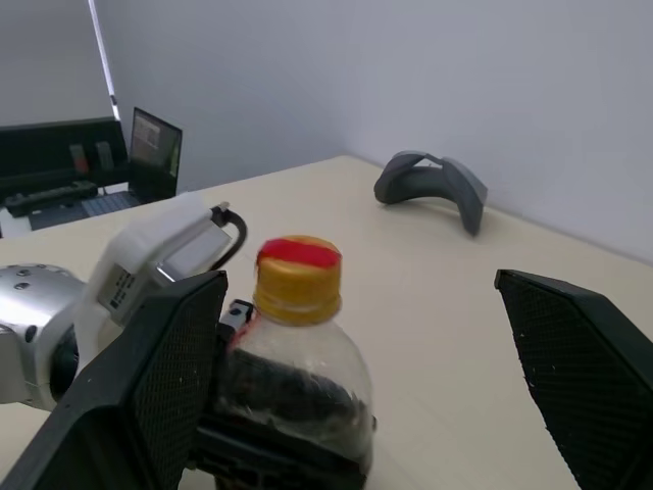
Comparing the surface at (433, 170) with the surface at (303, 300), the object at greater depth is the surface at (433, 170).
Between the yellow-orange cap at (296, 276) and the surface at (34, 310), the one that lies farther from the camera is the surface at (34, 310).
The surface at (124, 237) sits 0.13 meters from the camera.
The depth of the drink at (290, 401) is 0.14 meters.
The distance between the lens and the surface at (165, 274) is 0.13 meters.
